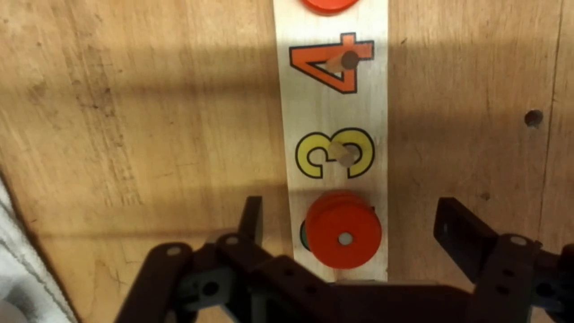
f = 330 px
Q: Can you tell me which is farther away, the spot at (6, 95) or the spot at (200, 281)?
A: The spot at (6, 95) lies farther out.
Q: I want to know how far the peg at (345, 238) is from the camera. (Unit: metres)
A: 0.169 metres or so.
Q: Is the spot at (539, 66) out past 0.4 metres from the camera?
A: No
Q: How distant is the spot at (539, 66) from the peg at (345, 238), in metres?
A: About 0.135 metres.
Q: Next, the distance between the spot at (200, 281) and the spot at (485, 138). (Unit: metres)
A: Around 0.164 metres, point to point.
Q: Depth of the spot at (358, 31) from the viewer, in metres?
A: Estimated at 0.165 metres.
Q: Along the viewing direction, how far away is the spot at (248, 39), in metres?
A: Somewhere near 0.169 metres.
